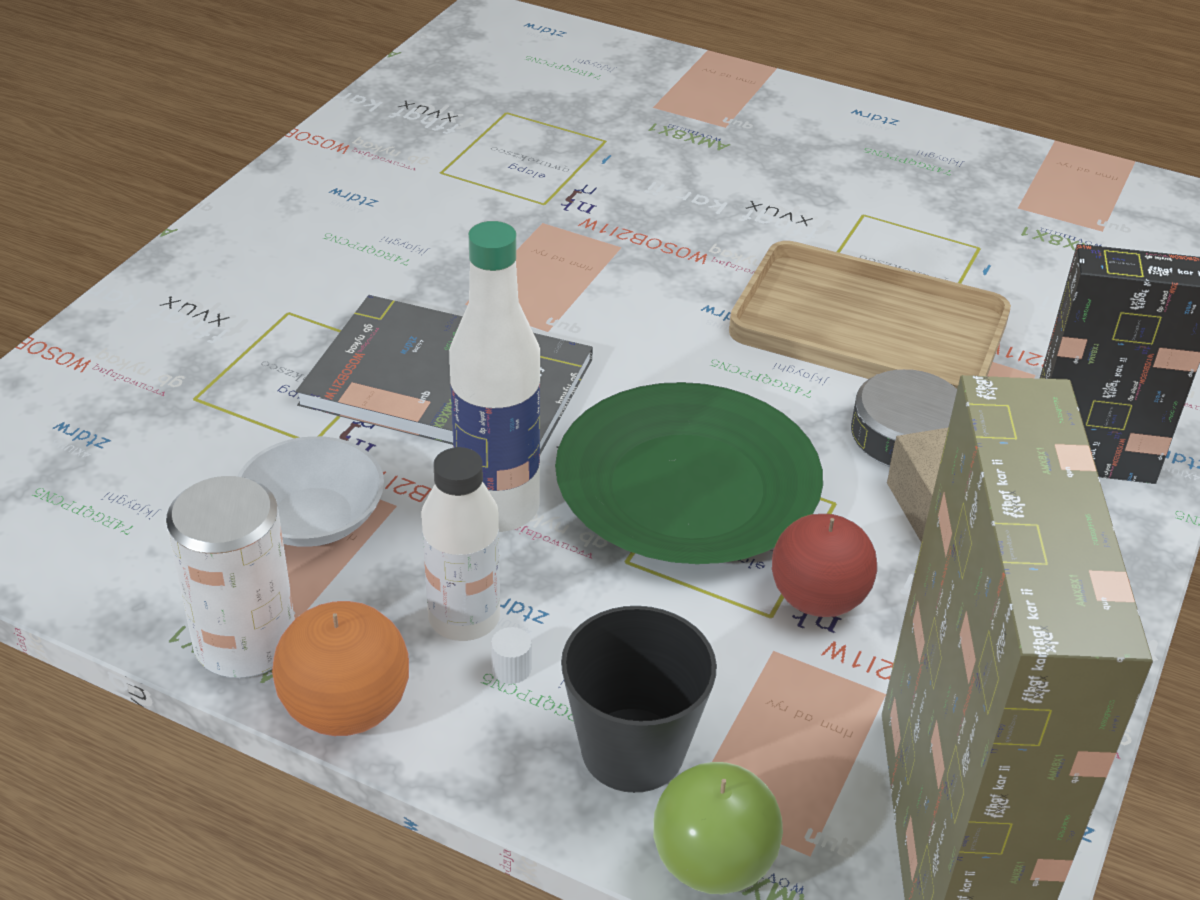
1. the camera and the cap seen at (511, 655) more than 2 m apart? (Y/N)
N
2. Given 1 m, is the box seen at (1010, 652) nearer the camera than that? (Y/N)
Y
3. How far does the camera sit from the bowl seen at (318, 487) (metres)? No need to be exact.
approximately 1.14 m
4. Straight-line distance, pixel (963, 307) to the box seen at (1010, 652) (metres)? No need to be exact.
approximately 0.67 m
